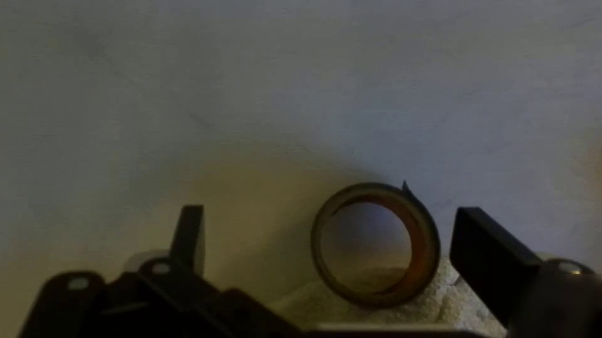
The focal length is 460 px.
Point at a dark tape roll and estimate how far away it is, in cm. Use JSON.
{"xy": [393, 198], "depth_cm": 19.4}
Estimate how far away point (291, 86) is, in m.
0.195
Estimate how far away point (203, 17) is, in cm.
18.8
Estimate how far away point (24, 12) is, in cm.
18.8
